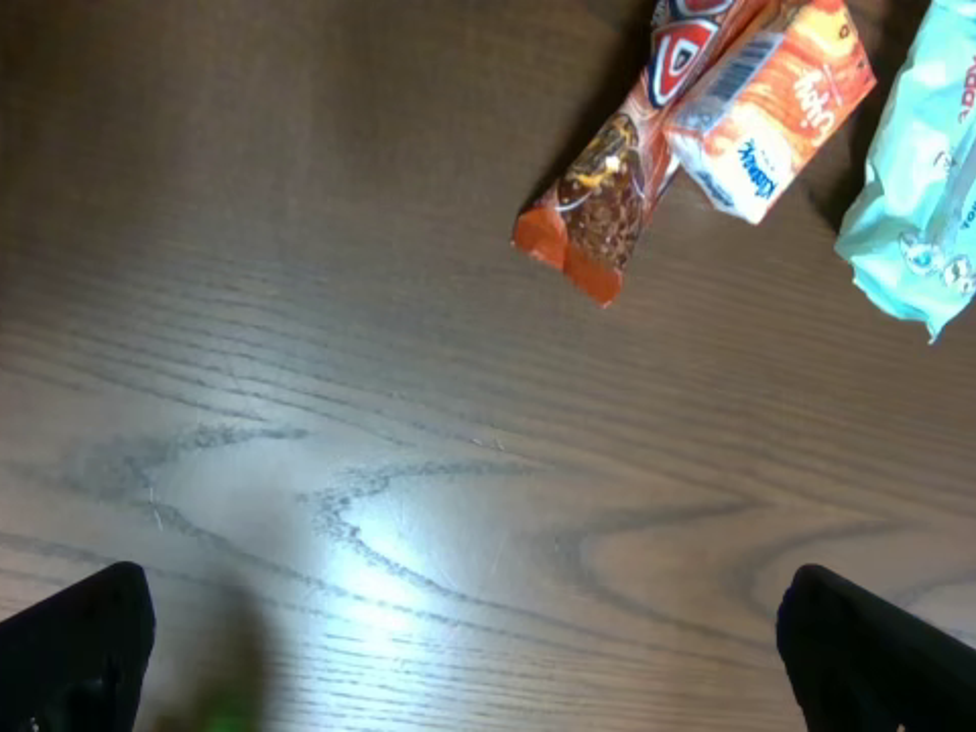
Current distance from fingertips to the orange packet at (582, 226) (inches)?
7.2
The gripper tips — how far from the orange pack at (771, 102) (inches)?
8.6
